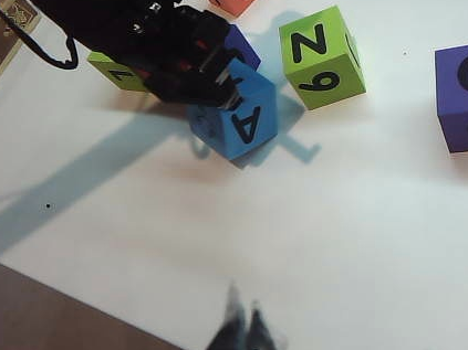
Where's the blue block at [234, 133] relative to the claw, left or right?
left
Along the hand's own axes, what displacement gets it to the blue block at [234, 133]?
left by 1.6 inches; down by 4.6 inches; forward by 9.7 inches
